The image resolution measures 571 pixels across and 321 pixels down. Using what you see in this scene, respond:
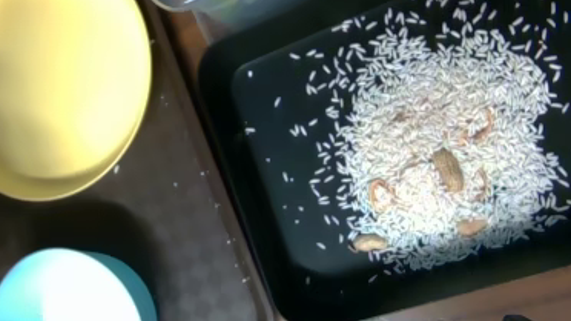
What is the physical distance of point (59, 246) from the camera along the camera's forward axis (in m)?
0.368

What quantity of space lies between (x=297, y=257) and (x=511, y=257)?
0.427ft

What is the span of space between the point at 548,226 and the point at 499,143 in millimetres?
56

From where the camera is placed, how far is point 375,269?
32.4cm

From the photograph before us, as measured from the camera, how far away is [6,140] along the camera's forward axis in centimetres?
37.3

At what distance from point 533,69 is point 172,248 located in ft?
0.845

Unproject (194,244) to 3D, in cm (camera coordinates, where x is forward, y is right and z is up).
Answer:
(34.7, -6.5, -6.0)

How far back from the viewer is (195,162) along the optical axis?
347mm

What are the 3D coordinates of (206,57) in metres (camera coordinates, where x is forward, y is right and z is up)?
(0.331, -0.053, 0.068)

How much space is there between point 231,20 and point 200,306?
0.197m

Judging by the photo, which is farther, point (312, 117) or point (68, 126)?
point (68, 126)

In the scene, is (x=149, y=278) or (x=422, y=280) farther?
(x=149, y=278)

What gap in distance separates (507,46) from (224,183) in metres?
0.194

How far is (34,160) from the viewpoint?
0.369 m

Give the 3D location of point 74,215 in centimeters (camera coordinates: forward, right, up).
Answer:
(36.5, -16.1, -4.2)

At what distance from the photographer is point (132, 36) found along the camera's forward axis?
34.7 centimetres

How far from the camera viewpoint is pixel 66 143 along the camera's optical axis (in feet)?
1.192

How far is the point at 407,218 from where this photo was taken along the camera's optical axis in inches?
12.57

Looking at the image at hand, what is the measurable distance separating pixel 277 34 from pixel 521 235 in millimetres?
195

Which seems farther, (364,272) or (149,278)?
(149,278)

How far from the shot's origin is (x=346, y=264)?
1.076 feet
